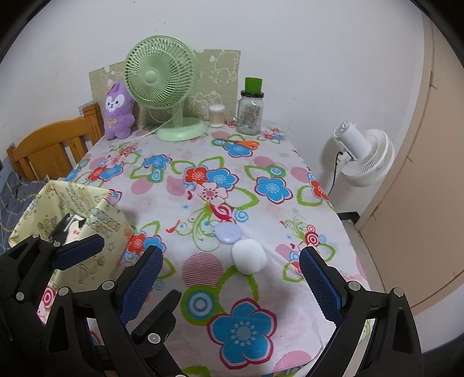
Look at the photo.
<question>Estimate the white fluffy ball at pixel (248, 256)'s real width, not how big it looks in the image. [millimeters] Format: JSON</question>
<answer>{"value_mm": 47}</answer>
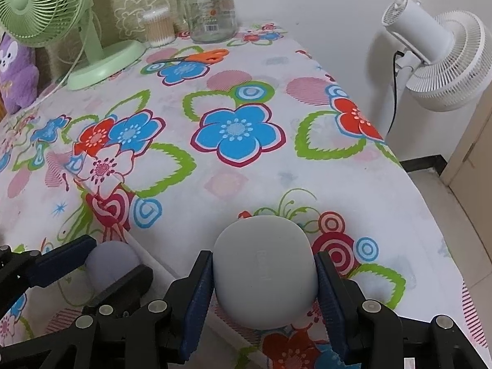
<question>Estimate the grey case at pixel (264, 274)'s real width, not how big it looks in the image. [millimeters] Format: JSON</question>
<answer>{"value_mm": 44}</answer>
